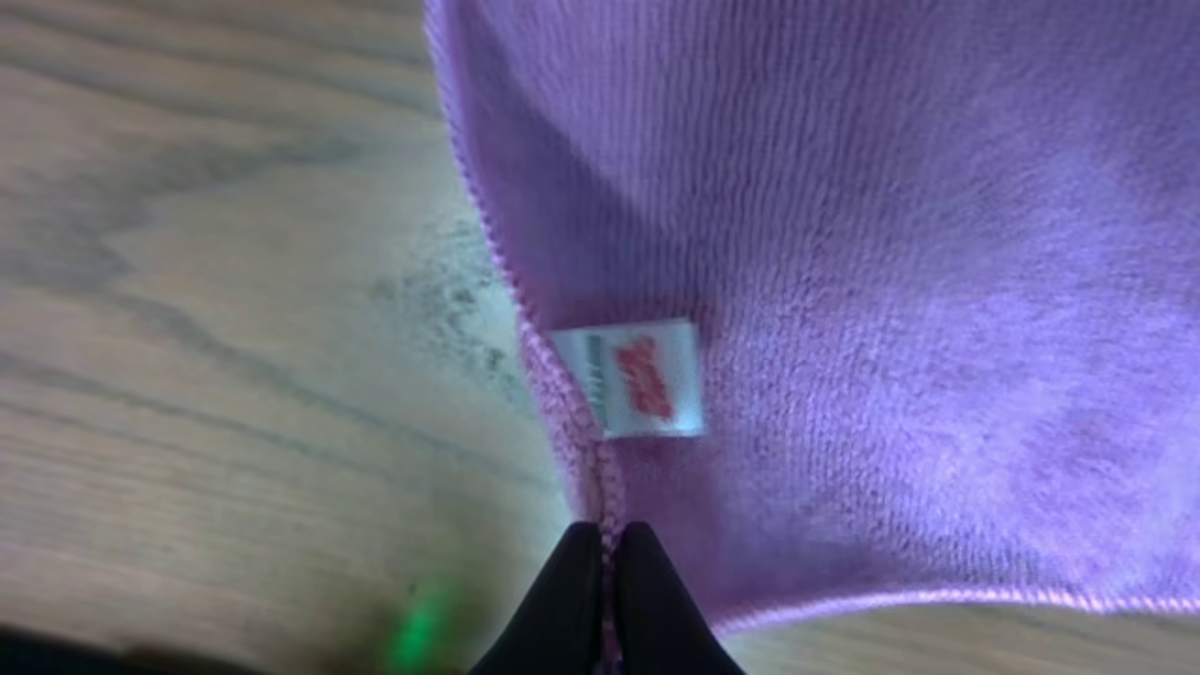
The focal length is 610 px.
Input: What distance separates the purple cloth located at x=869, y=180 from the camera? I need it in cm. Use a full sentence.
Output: The z-distance from the camera to the purple cloth located at x=869, y=180 is 10.0cm.
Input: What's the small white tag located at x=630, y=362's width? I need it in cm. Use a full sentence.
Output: The small white tag located at x=630, y=362 measures 2.4cm across.
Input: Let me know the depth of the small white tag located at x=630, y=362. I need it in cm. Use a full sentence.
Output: Along the camera's viewing axis, the small white tag located at x=630, y=362 is 12.0cm out.
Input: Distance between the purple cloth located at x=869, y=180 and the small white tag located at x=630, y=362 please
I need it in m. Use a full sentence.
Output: The distance separating the purple cloth located at x=869, y=180 and the small white tag located at x=630, y=362 is roughly 0.053m.
